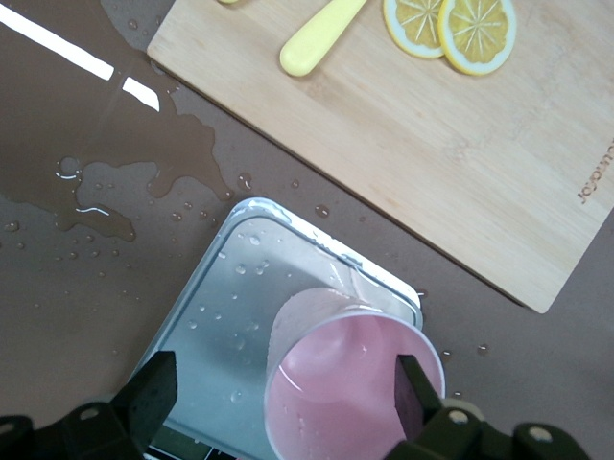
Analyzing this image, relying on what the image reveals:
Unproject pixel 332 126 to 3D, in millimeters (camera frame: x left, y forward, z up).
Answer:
(-15, 240, 70)

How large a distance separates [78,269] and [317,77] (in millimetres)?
200

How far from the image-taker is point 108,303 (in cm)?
24.9

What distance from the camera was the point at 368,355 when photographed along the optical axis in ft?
0.719

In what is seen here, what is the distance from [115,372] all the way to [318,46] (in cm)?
25.5

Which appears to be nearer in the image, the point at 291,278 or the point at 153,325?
the point at 291,278

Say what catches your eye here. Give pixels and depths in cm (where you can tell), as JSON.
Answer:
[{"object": "small scale", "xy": [224, 287], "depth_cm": 22.1}, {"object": "wooden cutting board", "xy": [461, 164], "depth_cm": 25.6}, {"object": "pink cup", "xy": [335, 394]}]

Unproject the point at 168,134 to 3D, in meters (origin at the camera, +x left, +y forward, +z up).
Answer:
(0.093, 0.242, 0.065)

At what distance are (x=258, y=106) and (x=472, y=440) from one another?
0.206m

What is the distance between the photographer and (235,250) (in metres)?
0.219

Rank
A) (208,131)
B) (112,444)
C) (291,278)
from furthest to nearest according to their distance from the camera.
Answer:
1. (208,131)
2. (291,278)
3. (112,444)

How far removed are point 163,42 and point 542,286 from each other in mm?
310

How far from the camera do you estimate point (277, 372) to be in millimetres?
213

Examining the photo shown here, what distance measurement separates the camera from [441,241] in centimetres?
26.2

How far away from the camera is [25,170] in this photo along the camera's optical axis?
23.3 centimetres

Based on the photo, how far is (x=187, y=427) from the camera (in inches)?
9.01

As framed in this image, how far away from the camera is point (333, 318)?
153mm

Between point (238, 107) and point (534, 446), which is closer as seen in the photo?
point (534, 446)
